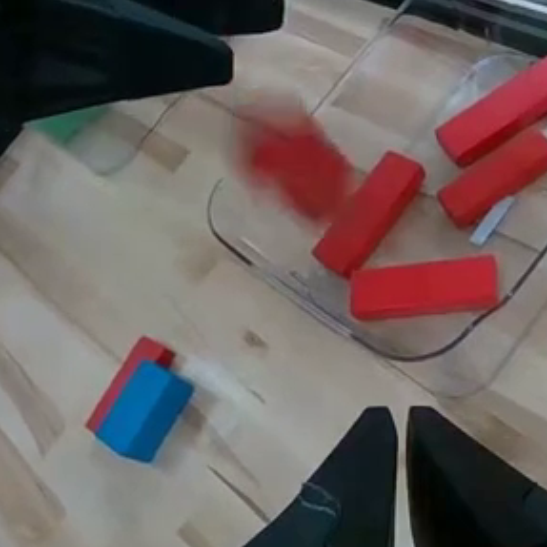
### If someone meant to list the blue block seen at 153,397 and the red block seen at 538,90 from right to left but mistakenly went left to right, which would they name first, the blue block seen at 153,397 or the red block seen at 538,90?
The blue block.

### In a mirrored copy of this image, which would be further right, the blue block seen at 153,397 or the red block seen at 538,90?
The blue block.

